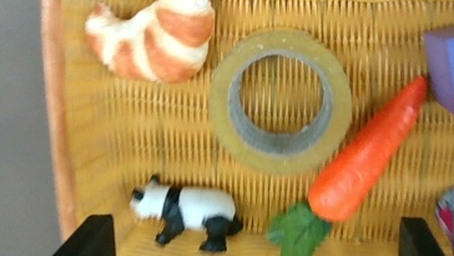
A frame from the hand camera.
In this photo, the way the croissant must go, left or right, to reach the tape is right.
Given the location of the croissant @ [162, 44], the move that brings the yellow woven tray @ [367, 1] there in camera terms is 161 mm to the left, 37 mm down and 38 mm back.
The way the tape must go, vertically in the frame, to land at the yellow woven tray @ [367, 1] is up.
